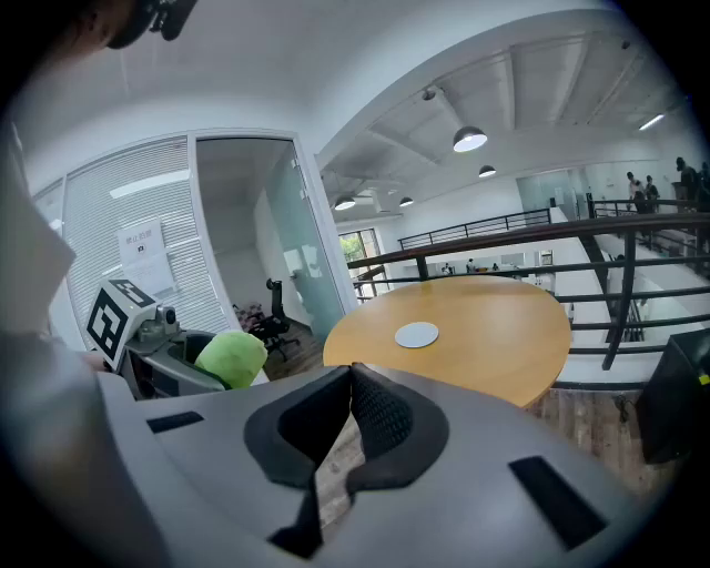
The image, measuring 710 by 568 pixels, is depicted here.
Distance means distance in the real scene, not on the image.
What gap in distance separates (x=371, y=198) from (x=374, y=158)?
1167mm

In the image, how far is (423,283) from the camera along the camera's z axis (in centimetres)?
108.5

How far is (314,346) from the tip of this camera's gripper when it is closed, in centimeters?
241.1

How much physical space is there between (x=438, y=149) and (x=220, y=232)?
6.557 m

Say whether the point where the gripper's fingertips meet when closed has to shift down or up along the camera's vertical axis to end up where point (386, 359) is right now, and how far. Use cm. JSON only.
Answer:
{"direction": "down", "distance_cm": 20.2}

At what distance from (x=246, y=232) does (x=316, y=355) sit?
130.82 inches

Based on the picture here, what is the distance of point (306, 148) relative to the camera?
1401 millimetres

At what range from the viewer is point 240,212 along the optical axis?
3.365 m

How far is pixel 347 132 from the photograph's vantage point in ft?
3.980

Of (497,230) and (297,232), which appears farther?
(497,230)

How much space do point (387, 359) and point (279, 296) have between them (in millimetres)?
2016

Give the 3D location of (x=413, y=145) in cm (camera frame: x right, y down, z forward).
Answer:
(166.0, -379.5, 384.4)

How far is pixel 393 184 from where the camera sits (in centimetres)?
547.0

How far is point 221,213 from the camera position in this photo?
3.060 m

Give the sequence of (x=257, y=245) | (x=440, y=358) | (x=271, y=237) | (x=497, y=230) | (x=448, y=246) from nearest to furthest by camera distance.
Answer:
(x=440, y=358) < (x=448, y=246) < (x=271, y=237) < (x=257, y=245) < (x=497, y=230)

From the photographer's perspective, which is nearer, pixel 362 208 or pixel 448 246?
pixel 448 246

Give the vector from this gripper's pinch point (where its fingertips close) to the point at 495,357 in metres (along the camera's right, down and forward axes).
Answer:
(0.370, 0.150, 0.225)

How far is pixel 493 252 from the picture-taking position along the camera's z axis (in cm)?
476.5

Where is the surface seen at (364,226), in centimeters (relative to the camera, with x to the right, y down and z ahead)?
(37.3, -203.7, 627.7)

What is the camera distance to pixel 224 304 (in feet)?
2.981

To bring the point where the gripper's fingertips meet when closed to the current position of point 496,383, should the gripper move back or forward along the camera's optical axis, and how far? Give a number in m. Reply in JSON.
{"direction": "forward", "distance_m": 0.159}

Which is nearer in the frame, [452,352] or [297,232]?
[452,352]

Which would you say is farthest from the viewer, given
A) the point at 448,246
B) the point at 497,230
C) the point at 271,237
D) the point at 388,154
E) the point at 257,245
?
the point at 497,230

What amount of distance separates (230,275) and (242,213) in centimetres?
150.7

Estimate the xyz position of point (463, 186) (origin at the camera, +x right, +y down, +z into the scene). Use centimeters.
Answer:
(406.7, -347.4, 513.8)

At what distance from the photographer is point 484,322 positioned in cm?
48.1

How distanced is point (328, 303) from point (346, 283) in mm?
321
